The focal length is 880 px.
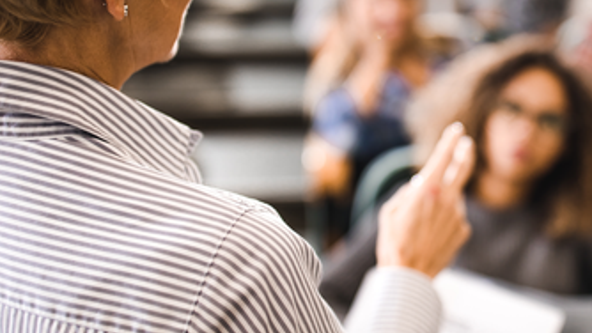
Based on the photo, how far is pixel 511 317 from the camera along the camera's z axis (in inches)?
40.7

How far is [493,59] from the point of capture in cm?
153

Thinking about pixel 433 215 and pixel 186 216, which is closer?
pixel 186 216

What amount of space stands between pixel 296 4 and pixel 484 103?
258cm

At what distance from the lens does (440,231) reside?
0.74 meters

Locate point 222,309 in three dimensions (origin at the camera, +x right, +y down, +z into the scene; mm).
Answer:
(-39, 79, 506)

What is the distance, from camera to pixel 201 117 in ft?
10.1

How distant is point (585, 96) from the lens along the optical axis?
1510 millimetres

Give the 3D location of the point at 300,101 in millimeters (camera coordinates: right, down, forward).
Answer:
(20, -232, 3188)

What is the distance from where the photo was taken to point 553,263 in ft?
4.90

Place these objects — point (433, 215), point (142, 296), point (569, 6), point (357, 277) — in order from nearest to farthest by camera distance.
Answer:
point (142, 296)
point (433, 215)
point (357, 277)
point (569, 6)

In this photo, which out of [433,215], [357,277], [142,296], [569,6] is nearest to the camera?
[142,296]

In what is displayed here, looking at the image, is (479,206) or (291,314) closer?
(291,314)

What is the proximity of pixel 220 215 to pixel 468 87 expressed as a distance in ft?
3.50

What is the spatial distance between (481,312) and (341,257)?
454mm

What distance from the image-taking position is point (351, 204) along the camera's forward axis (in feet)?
6.84

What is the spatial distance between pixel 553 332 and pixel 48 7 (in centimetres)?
71

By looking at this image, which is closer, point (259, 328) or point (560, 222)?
point (259, 328)

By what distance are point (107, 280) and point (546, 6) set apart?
289cm

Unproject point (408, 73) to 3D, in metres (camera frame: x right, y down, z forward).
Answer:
(0.28, -0.23, 2.19)

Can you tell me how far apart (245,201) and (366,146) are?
5.05 ft

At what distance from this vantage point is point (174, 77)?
335cm

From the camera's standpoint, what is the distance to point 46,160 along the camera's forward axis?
56cm
